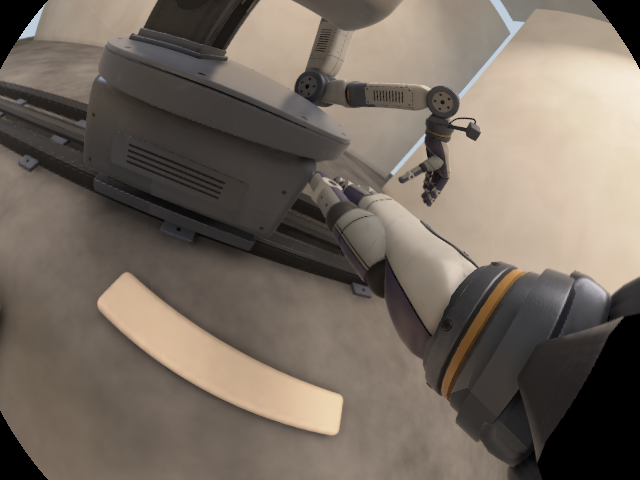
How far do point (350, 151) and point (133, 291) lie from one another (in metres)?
1.940

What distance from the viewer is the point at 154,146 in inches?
7.39

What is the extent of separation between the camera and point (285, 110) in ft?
0.566

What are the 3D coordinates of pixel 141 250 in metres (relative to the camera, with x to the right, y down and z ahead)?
(-0.268, 0.016, 0.252)

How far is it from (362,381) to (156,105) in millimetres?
469

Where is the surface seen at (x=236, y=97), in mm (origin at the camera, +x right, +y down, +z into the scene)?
(-67, -114, 140)

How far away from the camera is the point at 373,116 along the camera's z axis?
164.0 centimetres

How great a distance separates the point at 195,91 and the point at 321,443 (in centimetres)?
41.8

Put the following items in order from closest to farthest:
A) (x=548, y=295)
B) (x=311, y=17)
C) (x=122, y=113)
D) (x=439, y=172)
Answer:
(x=548, y=295), (x=122, y=113), (x=439, y=172), (x=311, y=17)

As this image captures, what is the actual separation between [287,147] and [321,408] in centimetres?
32.3

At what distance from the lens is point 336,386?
0.974 feet

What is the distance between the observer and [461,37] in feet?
3.477

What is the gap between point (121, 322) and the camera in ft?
0.529

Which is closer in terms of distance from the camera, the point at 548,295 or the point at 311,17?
the point at 548,295

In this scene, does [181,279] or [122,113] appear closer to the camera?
[122,113]

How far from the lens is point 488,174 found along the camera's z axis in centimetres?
84.4

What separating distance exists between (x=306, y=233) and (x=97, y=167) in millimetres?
439

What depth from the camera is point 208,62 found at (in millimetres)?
191

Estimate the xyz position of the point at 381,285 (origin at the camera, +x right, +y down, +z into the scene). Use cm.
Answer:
(2.8, 2.1, 9.5)

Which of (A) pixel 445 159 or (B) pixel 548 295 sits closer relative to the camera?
(B) pixel 548 295

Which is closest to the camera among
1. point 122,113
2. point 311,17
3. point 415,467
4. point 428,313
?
point 428,313

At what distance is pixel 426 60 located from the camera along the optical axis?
1271 mm

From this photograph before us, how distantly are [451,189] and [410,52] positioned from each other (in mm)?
1291
